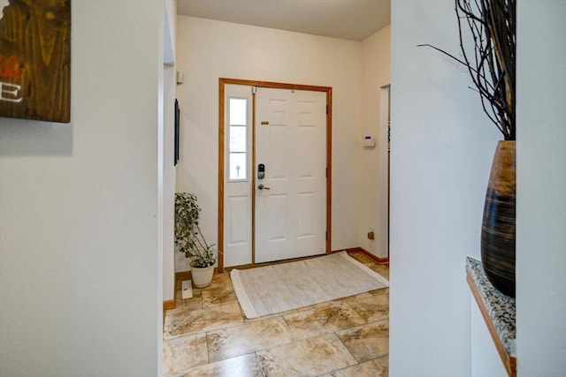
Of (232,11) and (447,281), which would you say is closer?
(447,281)

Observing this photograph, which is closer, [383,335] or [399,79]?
[399,79]

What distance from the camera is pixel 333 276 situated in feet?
10.0

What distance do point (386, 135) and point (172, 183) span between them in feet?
8.06

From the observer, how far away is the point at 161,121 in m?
1.26

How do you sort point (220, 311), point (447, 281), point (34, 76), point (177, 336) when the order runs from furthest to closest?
1. point (220, 311)
2. point (177, 336)
3. point (447, 281)
4. point (34, 76)

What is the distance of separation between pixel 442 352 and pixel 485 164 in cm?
68

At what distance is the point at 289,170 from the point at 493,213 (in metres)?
2.87

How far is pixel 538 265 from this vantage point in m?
0.40

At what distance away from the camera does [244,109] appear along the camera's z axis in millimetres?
3303

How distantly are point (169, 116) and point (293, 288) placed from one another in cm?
193

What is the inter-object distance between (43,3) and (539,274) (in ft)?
4.28

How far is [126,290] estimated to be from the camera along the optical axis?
3.33 feet

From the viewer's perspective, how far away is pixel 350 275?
3.07 meters

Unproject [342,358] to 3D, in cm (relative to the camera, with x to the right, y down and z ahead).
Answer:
(38, 108, 181)

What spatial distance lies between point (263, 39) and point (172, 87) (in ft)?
4.77

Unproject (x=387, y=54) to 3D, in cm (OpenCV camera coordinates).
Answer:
(120, -154, 329)

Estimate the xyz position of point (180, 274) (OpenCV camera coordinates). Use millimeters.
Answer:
(-1082, 909, 3037)

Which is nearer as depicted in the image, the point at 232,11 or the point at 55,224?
the point at 55,224

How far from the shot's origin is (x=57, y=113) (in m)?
0.87

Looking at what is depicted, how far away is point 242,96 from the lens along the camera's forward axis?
10.7 feet

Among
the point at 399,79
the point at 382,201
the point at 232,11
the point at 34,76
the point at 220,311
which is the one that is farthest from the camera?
the point at 382,201

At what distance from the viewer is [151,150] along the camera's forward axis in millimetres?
1037
